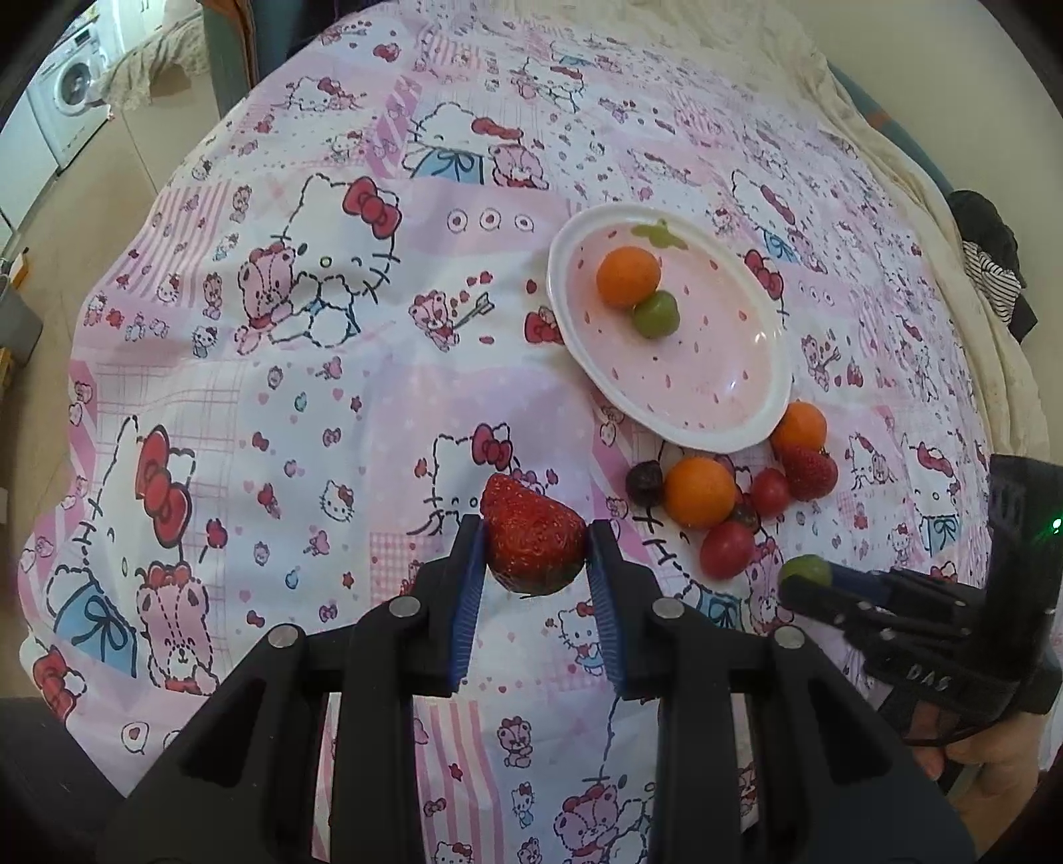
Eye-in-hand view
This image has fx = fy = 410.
Q: I need the width of the strawberry at [531, 541]. I need it in cm. Reply in plain English.
A: From the image, the width of the strawberry at [531, 541] is estimated at 3.2 cm.
Q: Depth reading at the strawberry at [531, 541]? I need it in cm. Reply in plain English.
A: The camera is separated from the strawberry at [531, 541] by 11.0 cm.
